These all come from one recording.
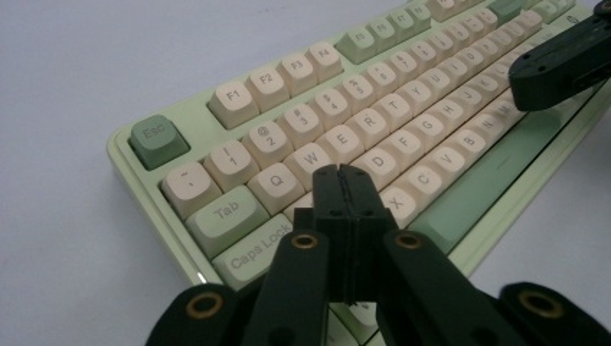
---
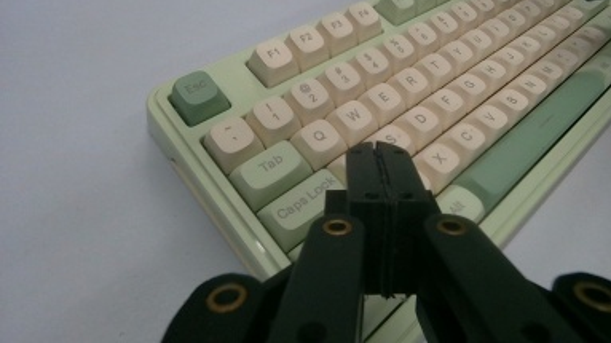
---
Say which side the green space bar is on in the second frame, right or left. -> Right
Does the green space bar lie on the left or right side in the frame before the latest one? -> Right
